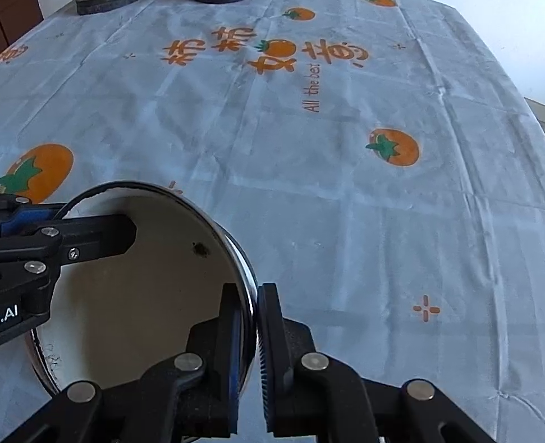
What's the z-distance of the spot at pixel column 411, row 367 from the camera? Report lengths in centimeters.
20.1

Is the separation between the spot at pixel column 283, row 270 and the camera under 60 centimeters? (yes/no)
yes

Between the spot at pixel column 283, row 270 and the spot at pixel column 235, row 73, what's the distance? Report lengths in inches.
10.3

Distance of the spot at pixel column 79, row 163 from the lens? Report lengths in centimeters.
29.5

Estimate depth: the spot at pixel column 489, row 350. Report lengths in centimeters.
20.5

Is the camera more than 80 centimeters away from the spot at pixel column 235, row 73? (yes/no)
no

